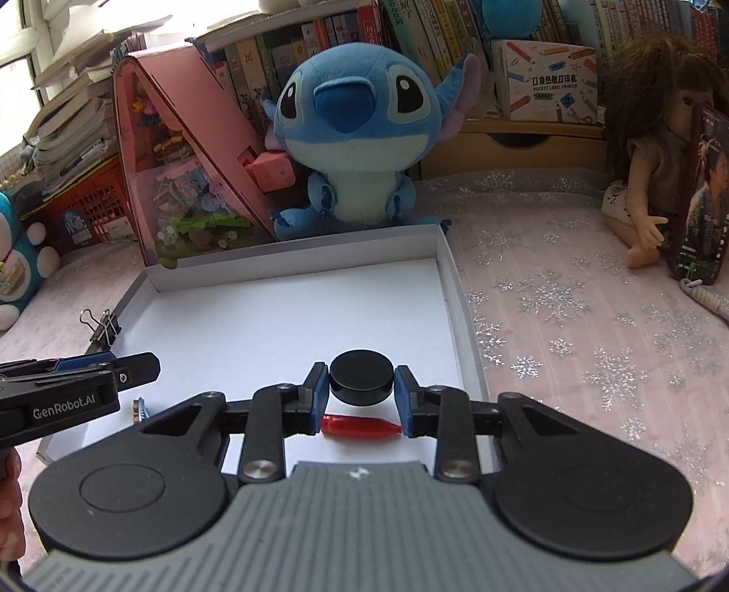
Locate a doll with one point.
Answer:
(656, 150)

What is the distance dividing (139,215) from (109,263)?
16.4 centimetres

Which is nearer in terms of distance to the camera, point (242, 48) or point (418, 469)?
point (418, 469)

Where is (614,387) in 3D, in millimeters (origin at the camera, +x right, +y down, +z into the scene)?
(162, 62, 166)

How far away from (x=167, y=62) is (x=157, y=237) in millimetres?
196

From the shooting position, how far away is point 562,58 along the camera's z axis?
10.26 inches

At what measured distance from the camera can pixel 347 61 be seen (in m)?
0.224

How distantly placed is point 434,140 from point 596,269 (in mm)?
183

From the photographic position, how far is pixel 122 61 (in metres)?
0.197

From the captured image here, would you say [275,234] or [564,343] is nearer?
[564,343]

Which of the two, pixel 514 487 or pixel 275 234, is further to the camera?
pixel 275 234

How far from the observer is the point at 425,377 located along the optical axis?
0.203 metres

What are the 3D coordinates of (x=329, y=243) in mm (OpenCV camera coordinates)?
(-26, -39, 287)

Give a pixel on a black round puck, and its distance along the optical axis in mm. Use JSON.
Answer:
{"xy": [361, 375], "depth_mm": 144}

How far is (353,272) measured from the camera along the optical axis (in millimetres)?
291

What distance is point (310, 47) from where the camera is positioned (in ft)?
1.059

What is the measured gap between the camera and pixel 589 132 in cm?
29.8

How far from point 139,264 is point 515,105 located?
502 mm

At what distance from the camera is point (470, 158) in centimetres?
34.7
